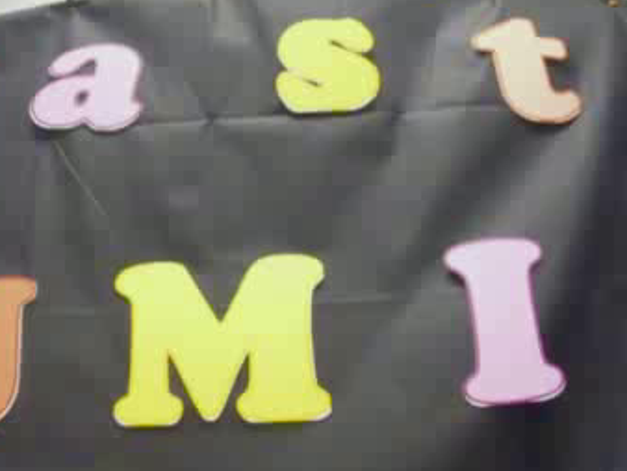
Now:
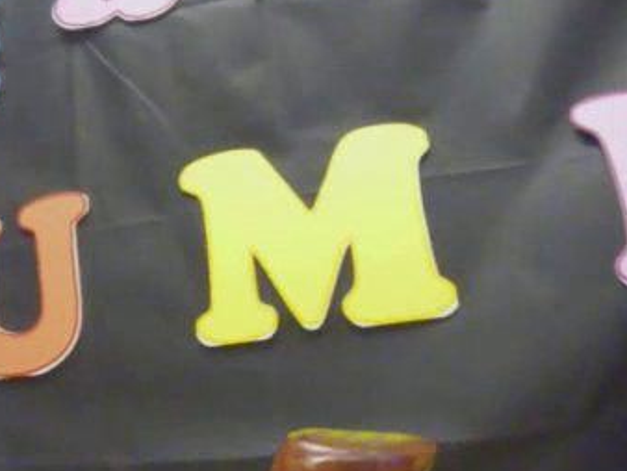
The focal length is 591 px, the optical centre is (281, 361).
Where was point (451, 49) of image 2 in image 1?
[356, 191]
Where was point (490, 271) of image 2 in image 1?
[361, 384]
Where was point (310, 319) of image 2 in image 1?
[209, 412]
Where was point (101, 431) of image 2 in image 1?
out of view
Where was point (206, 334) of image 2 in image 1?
[122, 415]
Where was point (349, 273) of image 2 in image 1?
[245, 378]
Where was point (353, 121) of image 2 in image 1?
[265, 248]
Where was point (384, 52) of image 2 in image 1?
[301, 188]
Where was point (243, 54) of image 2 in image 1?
[185, 176]
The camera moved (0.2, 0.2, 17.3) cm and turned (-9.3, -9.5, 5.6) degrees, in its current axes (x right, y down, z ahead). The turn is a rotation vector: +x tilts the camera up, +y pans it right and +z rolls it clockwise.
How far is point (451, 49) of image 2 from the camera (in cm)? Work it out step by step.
Same point in image 1: (356, 191)
Lens distortion: too large to triangulate
Estimated depth ≈ 71.5 cm
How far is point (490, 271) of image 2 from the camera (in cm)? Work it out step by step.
Same point in image 1: (361, 384)
Lens distortion: too large to triangulate
Estimated depth ≈ 72.7 cm
